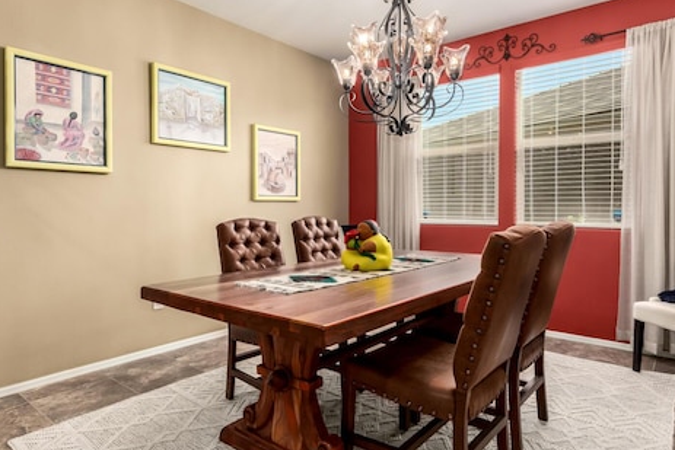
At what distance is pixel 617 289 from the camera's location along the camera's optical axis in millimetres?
3559

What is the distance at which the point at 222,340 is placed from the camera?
148 inches

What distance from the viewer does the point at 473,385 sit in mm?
1481

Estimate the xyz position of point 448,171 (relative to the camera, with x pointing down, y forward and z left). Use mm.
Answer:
(-529, 4468, -1078)

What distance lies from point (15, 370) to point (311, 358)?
2.01m

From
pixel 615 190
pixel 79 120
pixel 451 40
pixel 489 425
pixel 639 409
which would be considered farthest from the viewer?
pixel 451 40

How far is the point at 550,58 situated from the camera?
3.81 metres

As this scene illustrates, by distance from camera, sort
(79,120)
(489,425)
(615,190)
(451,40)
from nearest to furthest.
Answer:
(489,425), (79,120), (615,190), (451,40)

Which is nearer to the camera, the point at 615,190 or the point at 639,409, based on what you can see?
the point at 639,409

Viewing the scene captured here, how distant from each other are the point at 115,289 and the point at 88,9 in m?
1.87

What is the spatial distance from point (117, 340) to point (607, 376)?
3.23m

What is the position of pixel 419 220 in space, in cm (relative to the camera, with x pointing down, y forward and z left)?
(-5, 459, -81)

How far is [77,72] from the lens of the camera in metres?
2.86

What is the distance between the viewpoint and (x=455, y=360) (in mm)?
1481

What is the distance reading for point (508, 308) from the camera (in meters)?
1.54

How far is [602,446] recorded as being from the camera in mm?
2071

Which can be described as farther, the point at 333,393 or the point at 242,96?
the point at 242,96

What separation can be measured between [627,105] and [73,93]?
3888 millimetres

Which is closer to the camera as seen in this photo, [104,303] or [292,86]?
[104,303]

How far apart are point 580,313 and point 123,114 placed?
3800 millimetres

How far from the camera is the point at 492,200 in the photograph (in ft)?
13.8

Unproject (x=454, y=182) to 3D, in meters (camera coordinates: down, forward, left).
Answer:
(-0.41, 4.43, -1.12)

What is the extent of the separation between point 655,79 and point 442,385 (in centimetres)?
303
